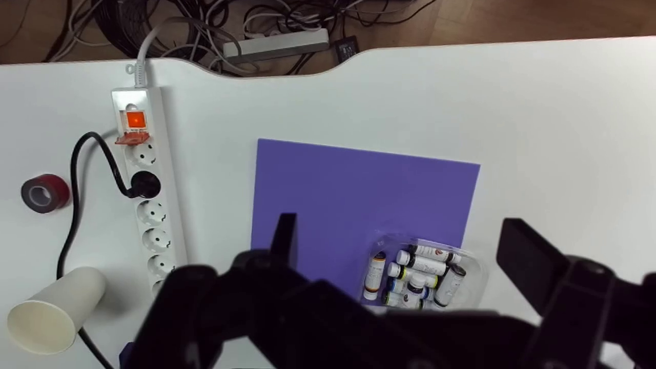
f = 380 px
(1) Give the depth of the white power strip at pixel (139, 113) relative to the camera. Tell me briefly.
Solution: Roughly 485 millimetres from the viewpoint.
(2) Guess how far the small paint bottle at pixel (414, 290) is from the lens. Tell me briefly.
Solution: 569 millimetres.
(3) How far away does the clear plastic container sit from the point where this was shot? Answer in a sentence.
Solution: I'd say 635 millimetres.
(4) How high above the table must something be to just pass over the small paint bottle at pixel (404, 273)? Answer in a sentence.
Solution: Its top is 42 millimetres up.
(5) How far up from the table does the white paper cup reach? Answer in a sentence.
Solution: I'd say 110 millimetres.
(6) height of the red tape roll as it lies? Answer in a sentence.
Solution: It's 37 millimetres tall.
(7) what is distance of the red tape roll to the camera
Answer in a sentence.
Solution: Its depth is about 521 millimetres.
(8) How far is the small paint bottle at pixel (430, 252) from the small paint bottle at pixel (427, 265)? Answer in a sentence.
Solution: The distance is about 21 millimetres.
